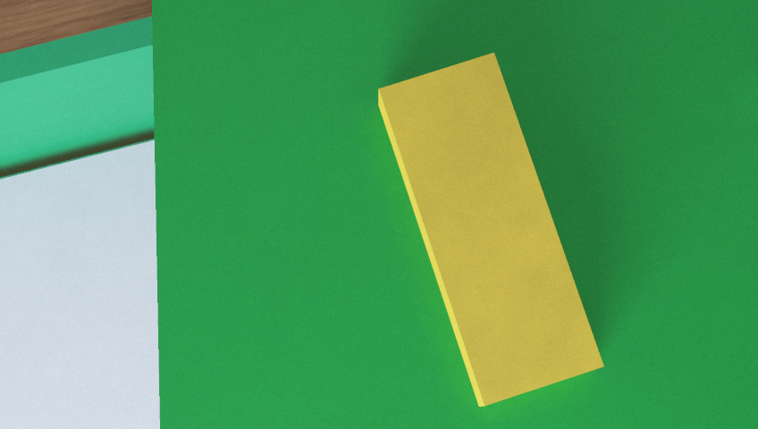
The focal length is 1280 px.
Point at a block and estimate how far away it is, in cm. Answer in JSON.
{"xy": [488, 230], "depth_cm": 55.0}
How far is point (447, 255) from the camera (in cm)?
54.8
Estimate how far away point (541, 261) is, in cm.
54.8
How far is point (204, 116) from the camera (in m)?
0.587
